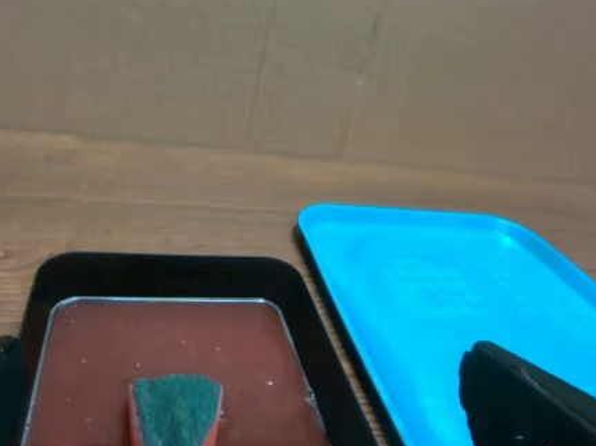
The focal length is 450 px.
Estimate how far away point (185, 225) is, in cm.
44.7
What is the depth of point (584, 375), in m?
0.360
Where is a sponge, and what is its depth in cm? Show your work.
Position in the image: (174, 400)
Endpoints: (129, 412), (218, 412)
Span in the image = 218 − 129 = 89 px
Real span ≈ 4.8 cm
Distance = focal length × real span / span in the image = 450 × 4.8 / 89 = 24.3 cm
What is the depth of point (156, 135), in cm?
60.1
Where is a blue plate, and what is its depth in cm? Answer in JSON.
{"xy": [445, 279], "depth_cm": 44.3}
